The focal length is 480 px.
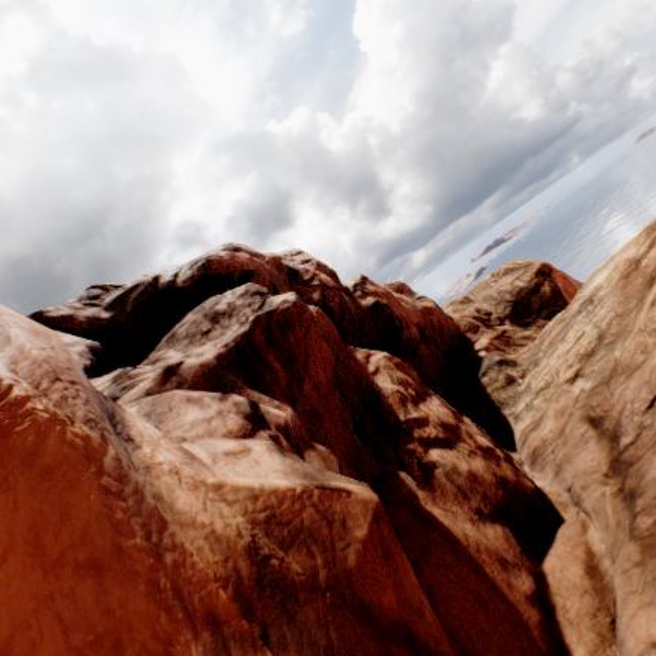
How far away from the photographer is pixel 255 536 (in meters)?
2.53

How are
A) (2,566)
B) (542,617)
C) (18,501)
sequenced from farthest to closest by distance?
1. (542,617)
2. (18,501)
3. (2,566)

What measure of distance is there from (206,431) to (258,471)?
107 centimetres

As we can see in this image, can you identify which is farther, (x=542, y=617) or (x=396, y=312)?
(x=396, y=312)

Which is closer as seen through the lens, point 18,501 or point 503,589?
point 18,501

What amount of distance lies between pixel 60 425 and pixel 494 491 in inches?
392

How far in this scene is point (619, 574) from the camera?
283 inches

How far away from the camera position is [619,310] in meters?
13.1

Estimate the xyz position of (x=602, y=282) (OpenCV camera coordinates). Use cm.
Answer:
(929, -157, 1537)

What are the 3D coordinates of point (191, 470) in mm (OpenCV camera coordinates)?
(-758, 794, 2902)

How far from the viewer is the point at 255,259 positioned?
1619 centimetres

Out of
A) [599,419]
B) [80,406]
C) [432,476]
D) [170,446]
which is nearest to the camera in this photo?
[80,406]

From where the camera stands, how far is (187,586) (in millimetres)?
1898

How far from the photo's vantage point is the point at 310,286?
18902mm

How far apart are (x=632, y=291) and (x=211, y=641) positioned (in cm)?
1446

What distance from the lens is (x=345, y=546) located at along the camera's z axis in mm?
2630

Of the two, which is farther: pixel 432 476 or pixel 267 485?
pixel 432 476

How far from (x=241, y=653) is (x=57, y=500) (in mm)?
842

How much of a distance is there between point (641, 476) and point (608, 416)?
293 centimetres

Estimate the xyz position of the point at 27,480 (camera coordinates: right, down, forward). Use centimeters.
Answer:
(-101, 51, 179)

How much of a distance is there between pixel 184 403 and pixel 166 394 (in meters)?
0.33

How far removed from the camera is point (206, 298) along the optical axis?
46.5ft

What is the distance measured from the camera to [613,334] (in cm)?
1278
